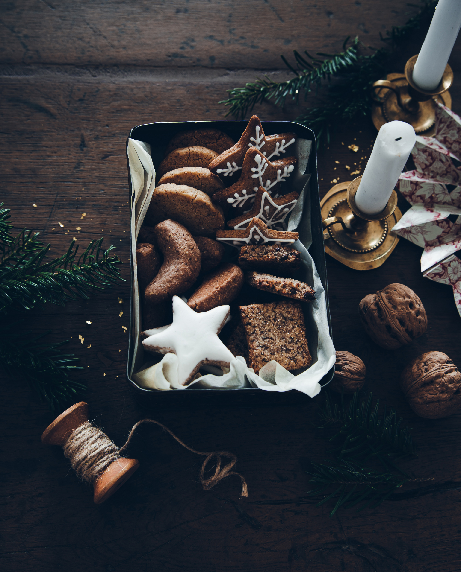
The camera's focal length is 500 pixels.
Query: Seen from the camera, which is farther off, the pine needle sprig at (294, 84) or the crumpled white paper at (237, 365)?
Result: the pine needle sprig
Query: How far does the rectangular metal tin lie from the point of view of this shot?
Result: 302 mm
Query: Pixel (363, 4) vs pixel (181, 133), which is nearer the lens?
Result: pixel (181, 133)
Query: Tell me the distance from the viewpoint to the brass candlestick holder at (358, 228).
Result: 335 mm
